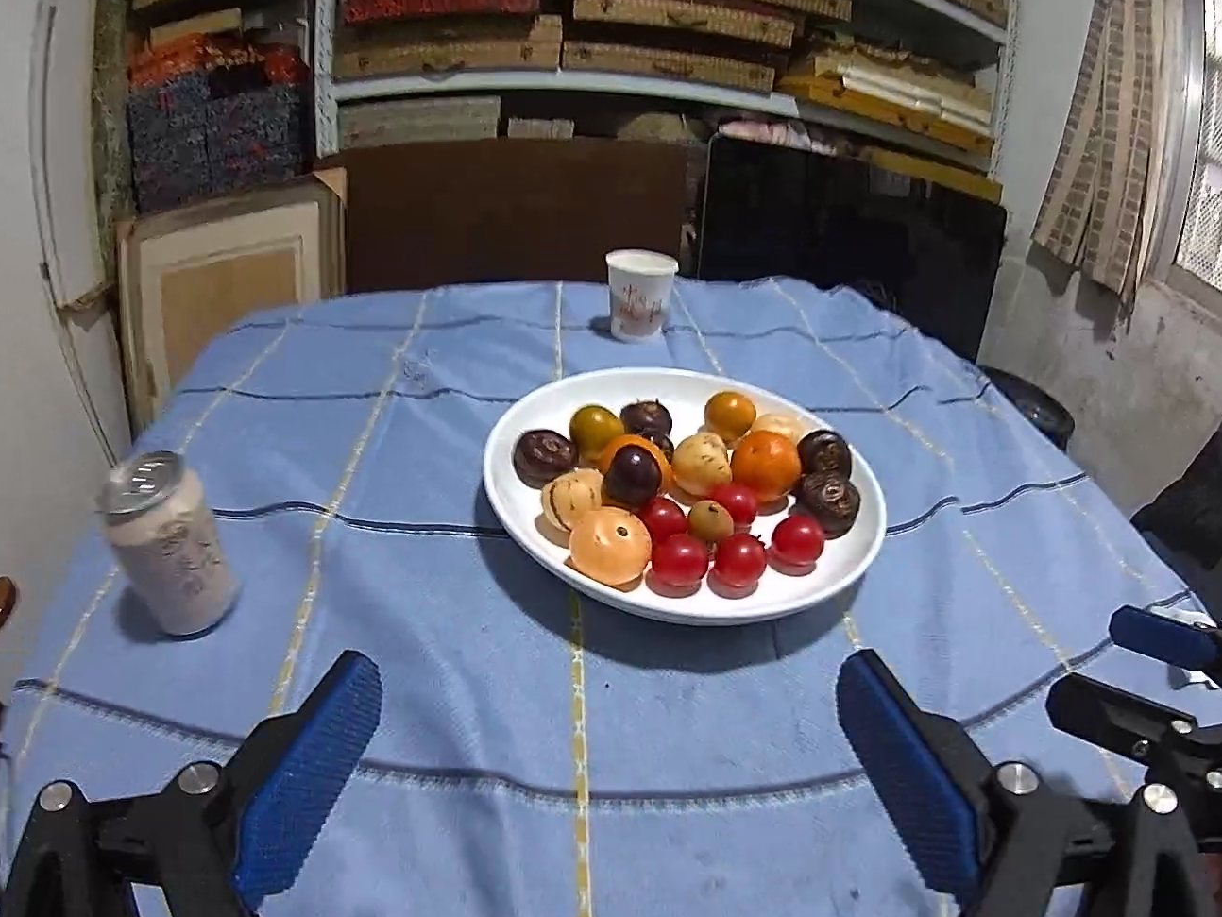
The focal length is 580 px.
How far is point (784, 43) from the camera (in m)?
1.045
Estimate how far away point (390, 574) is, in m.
0.313
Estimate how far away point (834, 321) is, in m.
0.694
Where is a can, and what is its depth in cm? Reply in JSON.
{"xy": [156, 517], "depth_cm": 22.3}
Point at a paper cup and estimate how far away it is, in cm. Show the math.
Pixel: (639, 275)
Opposite edges: (610, 296), (670, 292)
Apparent size = √((670 - 610)² + (296 - 292)²) = 60 px
Real size ≈ 6.1 cm
Distance = focal length · real size / apparent size = 580 · 6.1 / 60 = 59.0 cm
